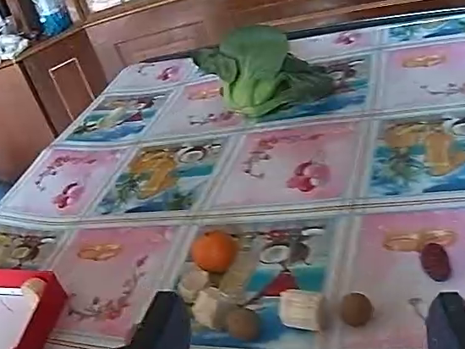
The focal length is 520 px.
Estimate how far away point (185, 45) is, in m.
1.511
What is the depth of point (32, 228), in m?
0.513
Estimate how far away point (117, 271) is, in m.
0.425
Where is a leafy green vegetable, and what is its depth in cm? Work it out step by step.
Position in the image: (254, 65)
Endpoints: (234, 30), (289, 104)
Apparent size = √((289 - 234)² + (104 - 30)²) = 92 px
Actual size ≈ 10.4 cm
Depth = focal length × actual size / apparent size = 520 × 10.4 / 92 = 58.8 cm
